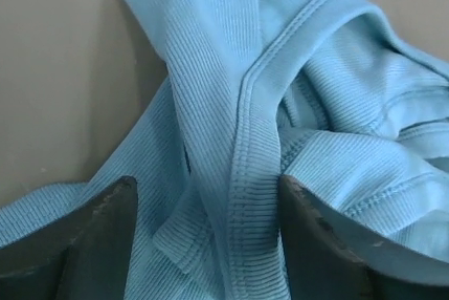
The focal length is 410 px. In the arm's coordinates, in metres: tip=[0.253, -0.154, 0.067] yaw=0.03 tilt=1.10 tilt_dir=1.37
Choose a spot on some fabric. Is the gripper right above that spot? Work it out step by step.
Fabric: at (378, 108)
Where the gripper would land: (205, 185)
Offset right in the image ≈ 0.084 m
Offset up in the image ≈ 0.035 m
Image right, in the arm's axes = (cos(yaw), sin(yaw)) = (cos(0.03), sin(0.03)) = (1.000, 0.030)
Image up, in the arm's axes = (-sin(yaw), cos(yaw)) = (-0.030, 1.000)
Move = offset right × image right + offset up × image up = 0.084 × (1.000, 0.030) + 0.035 × (-0.030, 1.000) = (0.083, 0.038) m
Target = tip + move = (0.253, -0.154) + (0.083, 0.038) = (0.336, -0.116) m
Distance to move = √(0.083² + 0.038²) = 0.091 m
Lined up (within 0.02 m)? 0.091 ≥ 0.02, so no
